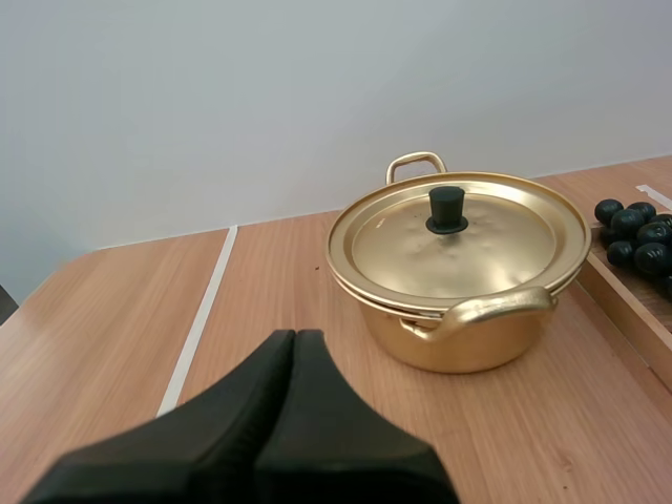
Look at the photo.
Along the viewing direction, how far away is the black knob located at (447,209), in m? Approximately 0.260 m.
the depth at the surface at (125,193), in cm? Approximately 47.6 cm.
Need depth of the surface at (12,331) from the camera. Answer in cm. Approximately 39.3 cm.
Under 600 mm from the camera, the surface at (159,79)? Yes.
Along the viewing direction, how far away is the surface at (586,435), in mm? Approximately 219 mm.
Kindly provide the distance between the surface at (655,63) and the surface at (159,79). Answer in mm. Approximately 508 mm.
